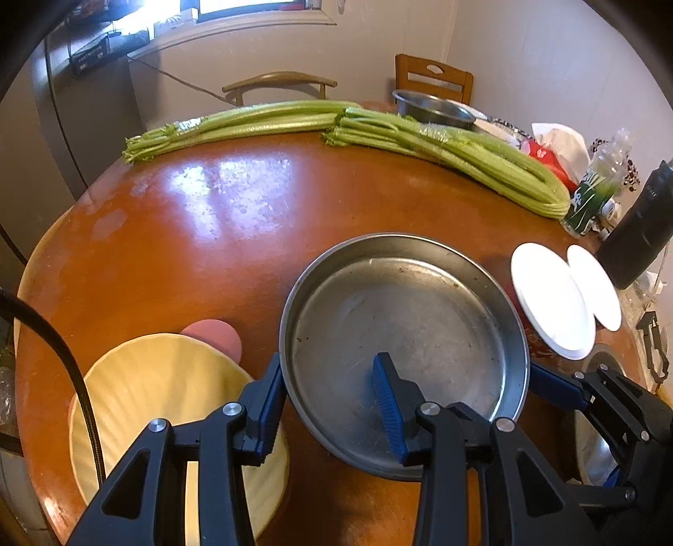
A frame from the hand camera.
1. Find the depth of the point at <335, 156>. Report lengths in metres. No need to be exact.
Approximately 0.31 metres
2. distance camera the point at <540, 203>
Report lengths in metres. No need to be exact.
Approximately 0.28 metres
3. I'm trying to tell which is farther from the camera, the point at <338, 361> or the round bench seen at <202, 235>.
The round bench seen at <202, 235>
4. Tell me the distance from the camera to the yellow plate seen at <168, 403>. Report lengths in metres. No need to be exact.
Approximately 0.12 metres
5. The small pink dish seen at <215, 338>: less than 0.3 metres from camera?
Yes
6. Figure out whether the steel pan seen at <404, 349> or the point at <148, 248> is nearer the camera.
The steel pan seen at <404, 349>
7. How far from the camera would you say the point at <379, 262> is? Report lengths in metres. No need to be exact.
Approximately 0.16 metres
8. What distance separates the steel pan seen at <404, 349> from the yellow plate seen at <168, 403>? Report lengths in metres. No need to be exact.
Approximately 0.14 metres
